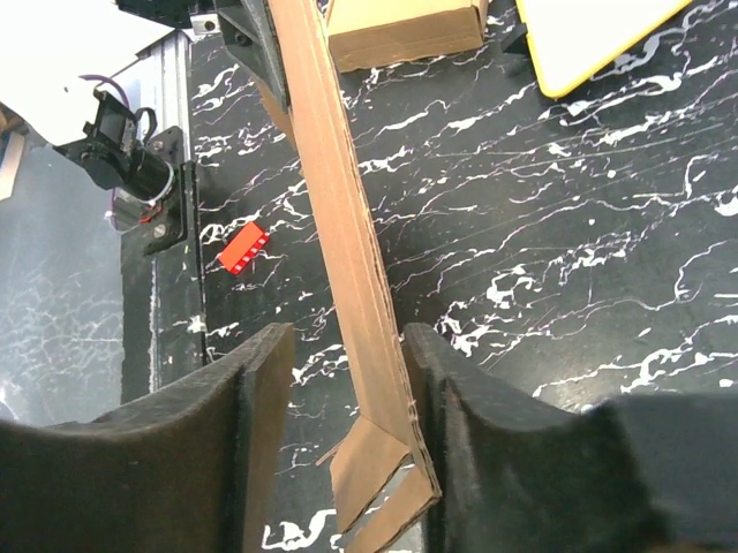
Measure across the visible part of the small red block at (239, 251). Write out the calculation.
Real size: about 6.1 cm
Opposite edges: (225, 268), (260, 228)
Apparent size = sqrt((260 - 225)^2 + (268 - 228)^2) = 53 px
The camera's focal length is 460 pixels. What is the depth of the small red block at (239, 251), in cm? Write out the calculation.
Distance from the camera = focal length * real size / apparent size = 460 * 6.1 / 53 = 52.9 cm
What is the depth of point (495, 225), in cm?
42.4
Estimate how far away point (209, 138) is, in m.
0.63
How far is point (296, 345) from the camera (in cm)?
46.3
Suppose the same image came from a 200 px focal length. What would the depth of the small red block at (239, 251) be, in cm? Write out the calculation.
Distance from the camera = focal length * real size / apparent size = 200 * 6.1 / 53 = 23.0 cm
